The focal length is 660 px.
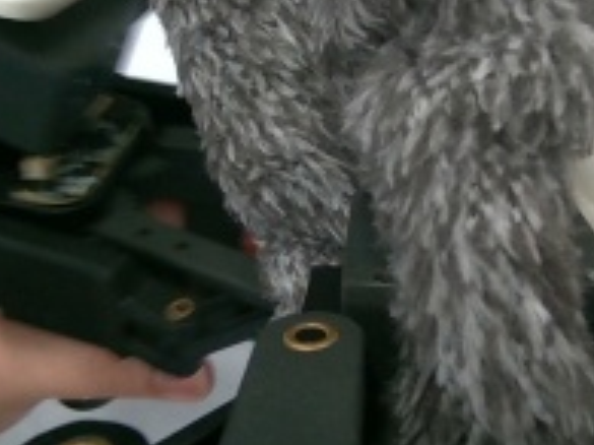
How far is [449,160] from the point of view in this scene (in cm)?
7.1

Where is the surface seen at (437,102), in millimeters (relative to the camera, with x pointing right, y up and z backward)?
(16, 13, -72)

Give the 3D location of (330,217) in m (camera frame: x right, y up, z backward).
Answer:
(0.006, 0.001, -0.105)

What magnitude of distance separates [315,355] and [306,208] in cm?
3.6

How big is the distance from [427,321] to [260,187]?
41mm

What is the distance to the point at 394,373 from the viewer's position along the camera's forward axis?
0.255ft

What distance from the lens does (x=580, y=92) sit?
0.068 m

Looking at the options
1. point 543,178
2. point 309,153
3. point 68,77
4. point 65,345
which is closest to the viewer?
point 543,178

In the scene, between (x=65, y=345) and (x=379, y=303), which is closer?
(x=379, y=303)

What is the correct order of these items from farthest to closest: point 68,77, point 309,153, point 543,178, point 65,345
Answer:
point 65,345, point 68,77, point 309,153, point 543,178

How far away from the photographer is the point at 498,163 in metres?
0.070

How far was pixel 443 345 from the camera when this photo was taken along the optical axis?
2.76 inches

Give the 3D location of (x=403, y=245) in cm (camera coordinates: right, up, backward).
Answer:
(1.2, -0.3, -7.5)

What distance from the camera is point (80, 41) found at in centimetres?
15.7

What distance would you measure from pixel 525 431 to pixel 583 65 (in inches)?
1.55

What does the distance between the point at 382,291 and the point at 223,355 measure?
24.4cm

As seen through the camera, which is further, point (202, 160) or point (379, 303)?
point (202, 160)

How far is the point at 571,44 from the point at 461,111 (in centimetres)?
1.4

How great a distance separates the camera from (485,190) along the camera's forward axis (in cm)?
6.9

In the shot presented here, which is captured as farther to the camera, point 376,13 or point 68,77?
point 68,77

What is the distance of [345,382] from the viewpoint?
0.067 metres

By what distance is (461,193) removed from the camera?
7.0cm
